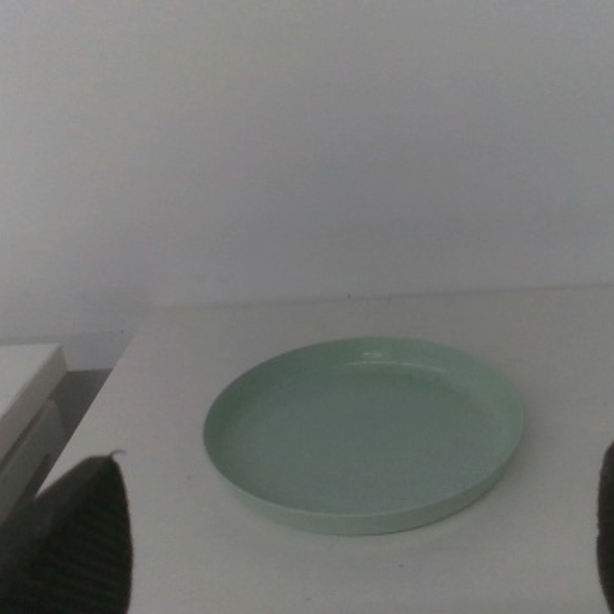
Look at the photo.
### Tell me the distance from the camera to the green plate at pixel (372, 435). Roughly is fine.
45 cm.

